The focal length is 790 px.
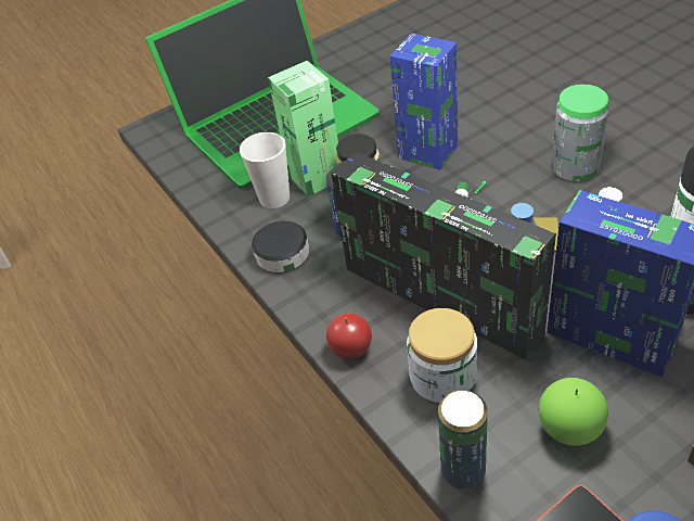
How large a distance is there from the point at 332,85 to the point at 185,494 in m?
0.989

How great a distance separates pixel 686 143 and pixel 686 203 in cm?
32.5

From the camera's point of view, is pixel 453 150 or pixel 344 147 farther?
pixel 453 150

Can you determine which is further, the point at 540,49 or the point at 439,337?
the point at 540,49

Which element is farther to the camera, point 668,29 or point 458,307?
point 668,29

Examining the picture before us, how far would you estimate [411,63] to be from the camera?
120.5 cm

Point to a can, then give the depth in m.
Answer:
[463,437], 0.848 m

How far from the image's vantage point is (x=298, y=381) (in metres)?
2.012

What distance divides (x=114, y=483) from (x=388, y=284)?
106.4cm

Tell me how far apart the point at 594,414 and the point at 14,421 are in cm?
160.5

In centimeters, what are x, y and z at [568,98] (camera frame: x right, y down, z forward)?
(33.5, -24.5, 119.8)

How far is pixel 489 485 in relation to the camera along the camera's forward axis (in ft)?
3.065

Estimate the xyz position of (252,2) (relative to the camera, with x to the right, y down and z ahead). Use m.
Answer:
(-0.172, -0.467, 1.439)

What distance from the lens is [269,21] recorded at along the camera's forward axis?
4.826 feet

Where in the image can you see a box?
(306, 124)

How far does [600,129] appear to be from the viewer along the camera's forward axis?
1201mm

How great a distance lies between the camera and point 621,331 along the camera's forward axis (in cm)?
99.2

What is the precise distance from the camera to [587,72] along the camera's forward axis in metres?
1.473

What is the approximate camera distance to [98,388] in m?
2.068
